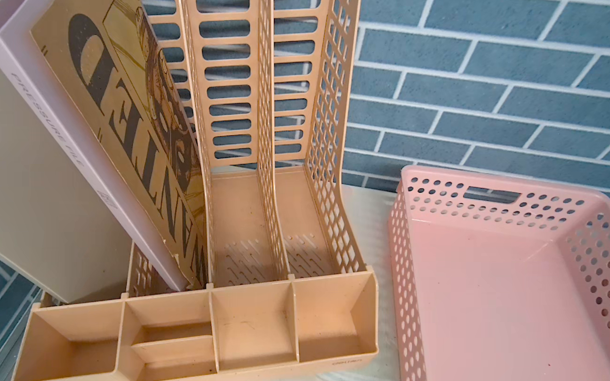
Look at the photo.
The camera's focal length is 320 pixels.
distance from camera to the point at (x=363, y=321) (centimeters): 34.3
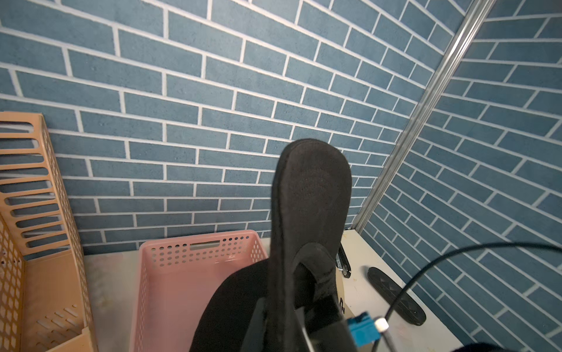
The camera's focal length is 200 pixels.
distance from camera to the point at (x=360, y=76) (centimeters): 48.0
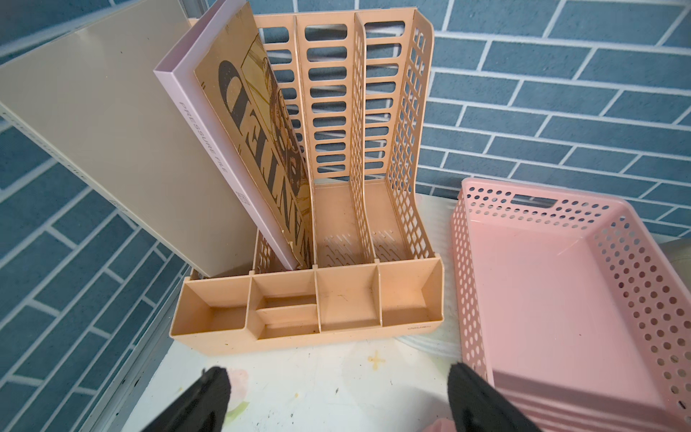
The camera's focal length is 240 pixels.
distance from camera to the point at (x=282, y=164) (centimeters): 30.7
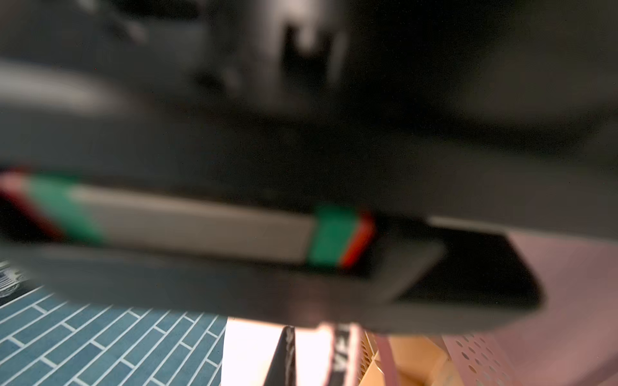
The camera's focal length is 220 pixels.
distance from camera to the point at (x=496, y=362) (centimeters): 24.8
